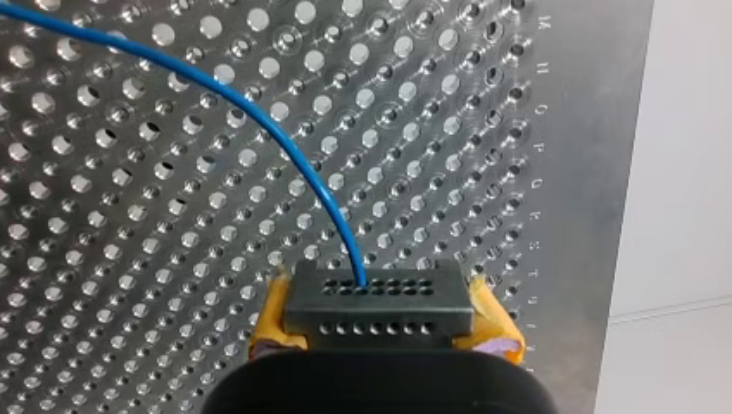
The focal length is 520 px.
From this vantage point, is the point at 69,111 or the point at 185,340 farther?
the point at 185,340

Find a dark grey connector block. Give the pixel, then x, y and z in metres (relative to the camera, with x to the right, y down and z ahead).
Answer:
[380, 299], at (0.003, 0.017, 0.115)

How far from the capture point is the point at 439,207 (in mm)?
275

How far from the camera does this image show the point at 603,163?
0.885ft

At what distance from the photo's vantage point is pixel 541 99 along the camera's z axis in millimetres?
248

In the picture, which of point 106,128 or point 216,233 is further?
point 216,233

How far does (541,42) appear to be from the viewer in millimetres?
235

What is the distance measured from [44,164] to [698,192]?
3.934ft

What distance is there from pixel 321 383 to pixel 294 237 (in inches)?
8.01

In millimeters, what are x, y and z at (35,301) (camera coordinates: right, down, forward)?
(-180, 43, 282)

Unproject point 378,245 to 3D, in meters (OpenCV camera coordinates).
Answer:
(0.006, 0.013, 0.284)

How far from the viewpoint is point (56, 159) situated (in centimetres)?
24.2

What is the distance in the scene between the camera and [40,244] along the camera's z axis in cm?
26.5

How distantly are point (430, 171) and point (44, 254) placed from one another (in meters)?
0.203

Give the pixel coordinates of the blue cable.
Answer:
[259, 121]

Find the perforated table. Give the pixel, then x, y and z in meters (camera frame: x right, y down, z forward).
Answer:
(130, 259), at (-0.125, 0.020, 0.274)

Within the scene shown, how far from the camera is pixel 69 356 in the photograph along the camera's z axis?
304 millimetres

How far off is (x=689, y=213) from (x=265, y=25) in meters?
1.162

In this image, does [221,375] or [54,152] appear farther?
[221,375]

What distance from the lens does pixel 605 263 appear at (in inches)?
11.97
